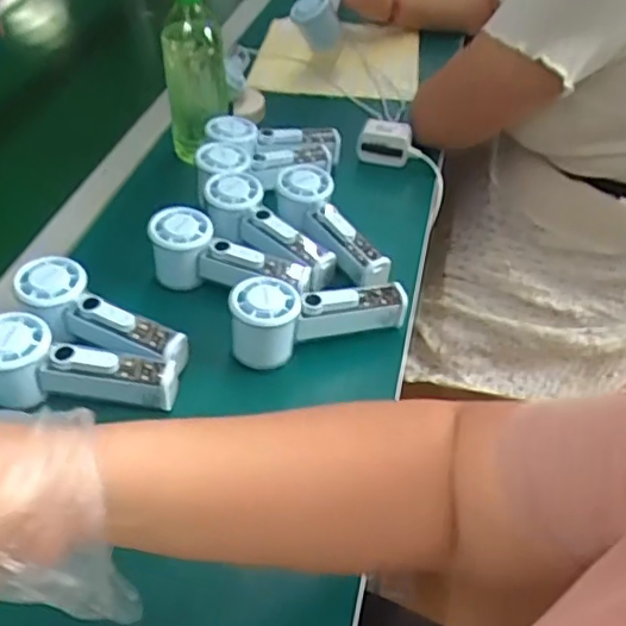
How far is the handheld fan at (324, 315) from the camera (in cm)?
56.9
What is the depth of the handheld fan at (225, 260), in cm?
61.0
